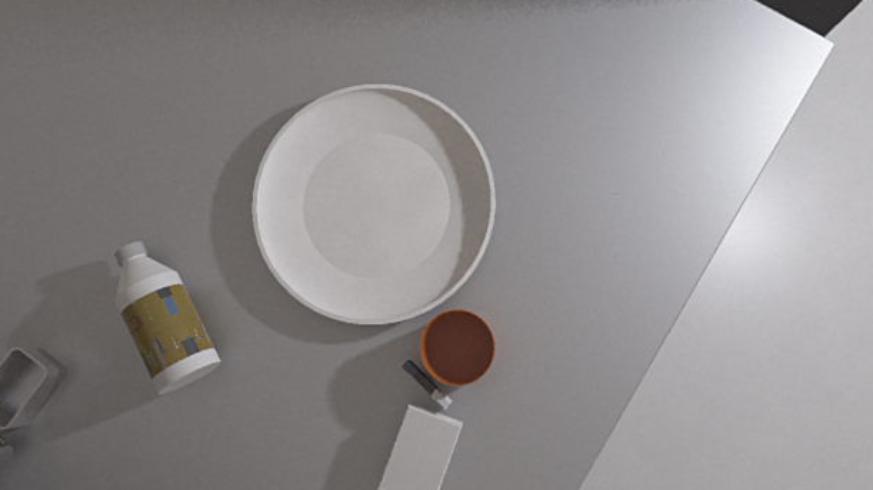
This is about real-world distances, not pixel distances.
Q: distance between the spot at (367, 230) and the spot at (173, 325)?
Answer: 21.9 centimetres
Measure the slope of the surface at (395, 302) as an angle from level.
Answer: 23°
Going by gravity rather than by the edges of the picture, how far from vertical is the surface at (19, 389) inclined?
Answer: 90°
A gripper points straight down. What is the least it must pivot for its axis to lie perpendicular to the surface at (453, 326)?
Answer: 0°
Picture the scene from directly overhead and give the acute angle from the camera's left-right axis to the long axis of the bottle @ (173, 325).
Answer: 61°
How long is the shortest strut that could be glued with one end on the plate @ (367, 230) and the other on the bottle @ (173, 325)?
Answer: 8.6 centimetres
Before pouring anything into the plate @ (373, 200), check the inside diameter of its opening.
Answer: 24.9 centimetres
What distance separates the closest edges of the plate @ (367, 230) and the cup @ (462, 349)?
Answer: 1.1 centimetres
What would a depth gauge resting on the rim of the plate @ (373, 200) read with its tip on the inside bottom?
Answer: 2.4 centimetres
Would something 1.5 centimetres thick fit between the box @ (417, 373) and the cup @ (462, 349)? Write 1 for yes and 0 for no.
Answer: 0
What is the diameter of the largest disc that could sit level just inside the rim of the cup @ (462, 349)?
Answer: 7.2 centimetres
